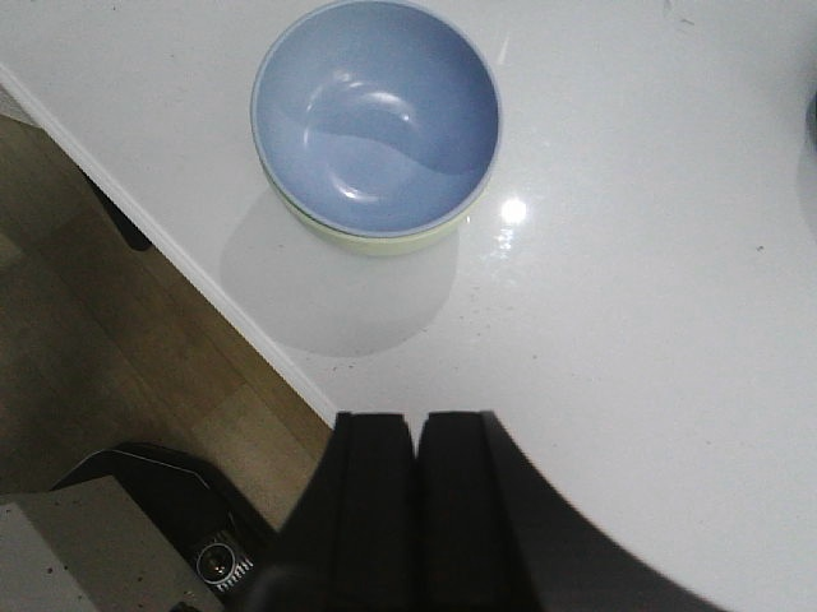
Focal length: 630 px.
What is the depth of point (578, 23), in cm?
47.2
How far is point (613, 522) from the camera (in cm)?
33.3
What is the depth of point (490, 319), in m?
0.374
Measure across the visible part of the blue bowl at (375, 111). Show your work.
Physical size ≈ 13.3 cm
Edges: (252, 119), (498, 119)
Apparent size = 498 − 252 = 246 px
